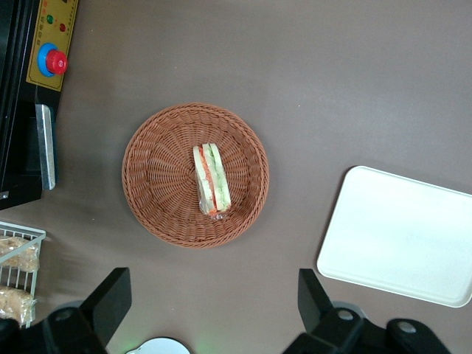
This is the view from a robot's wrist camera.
Operator: How far is it, along the gripper's heading, from the fingertips to the sandwich @ (211, 179)?
a: 386 mm
b: 200 mm
Robot: a: 386 mm
